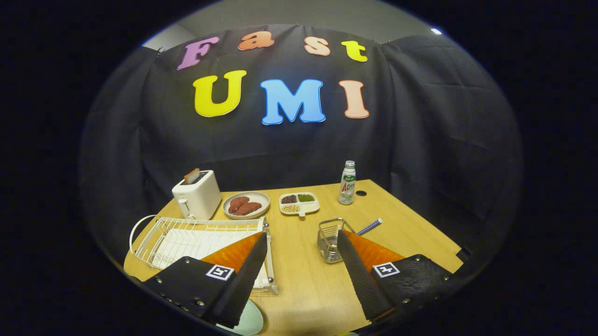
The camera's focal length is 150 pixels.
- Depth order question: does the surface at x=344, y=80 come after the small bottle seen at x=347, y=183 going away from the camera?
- yes
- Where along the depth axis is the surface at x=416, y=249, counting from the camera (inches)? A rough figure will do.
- about 11 inches
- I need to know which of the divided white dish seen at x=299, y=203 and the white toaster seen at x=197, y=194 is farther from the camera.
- the divided white dish
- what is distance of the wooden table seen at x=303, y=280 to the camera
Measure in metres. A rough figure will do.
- about 0.26 metres
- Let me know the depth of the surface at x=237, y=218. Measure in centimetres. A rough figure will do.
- about 50 centimetres
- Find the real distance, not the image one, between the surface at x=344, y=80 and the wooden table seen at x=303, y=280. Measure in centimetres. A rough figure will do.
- about 112 centimetres
